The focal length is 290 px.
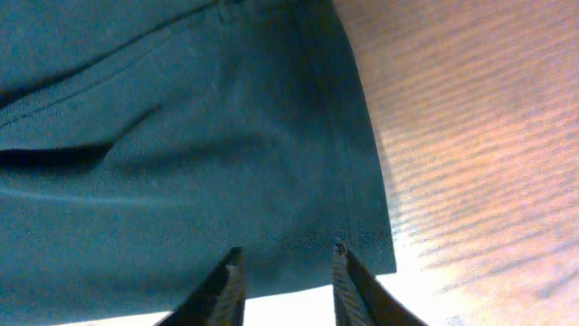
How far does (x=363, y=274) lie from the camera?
0.236 feet

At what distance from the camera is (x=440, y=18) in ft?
0.424

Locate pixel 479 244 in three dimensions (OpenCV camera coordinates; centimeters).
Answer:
(10.3, 4.5, 15.6)

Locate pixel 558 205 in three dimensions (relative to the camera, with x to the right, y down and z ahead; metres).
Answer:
(0.137, 0.022, 0.147)

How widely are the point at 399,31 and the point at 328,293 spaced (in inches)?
5.72

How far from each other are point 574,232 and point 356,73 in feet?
0.456

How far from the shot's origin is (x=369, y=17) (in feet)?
0.432

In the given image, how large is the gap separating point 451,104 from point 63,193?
0.211m

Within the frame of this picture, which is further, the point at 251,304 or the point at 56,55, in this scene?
the point at 251,304

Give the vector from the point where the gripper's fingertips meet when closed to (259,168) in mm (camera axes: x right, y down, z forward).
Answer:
(-14, -31, 60)

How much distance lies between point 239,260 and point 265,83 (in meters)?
0.089

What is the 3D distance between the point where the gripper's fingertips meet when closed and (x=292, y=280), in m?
0.085

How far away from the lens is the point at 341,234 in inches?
6.35

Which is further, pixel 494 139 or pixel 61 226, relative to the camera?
pixel 61 226

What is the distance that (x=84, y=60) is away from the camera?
14.8 centimetres

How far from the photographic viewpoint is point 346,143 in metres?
0.148

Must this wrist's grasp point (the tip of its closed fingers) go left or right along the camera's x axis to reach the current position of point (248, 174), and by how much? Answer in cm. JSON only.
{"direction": "left", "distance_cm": 2.0}

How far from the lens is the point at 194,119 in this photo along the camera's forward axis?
0.151 metres

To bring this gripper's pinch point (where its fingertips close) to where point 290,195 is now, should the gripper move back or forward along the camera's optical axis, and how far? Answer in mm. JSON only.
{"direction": "forward", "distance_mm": 63}

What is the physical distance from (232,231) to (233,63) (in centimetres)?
9.0

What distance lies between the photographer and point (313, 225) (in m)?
0.161

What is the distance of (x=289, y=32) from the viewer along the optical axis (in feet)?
0.444

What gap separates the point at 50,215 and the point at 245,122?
132 mm

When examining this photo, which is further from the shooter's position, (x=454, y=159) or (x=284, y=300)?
(x=284, y=300)

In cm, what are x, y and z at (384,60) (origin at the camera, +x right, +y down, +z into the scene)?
(4.5, -4.7, 13.6)
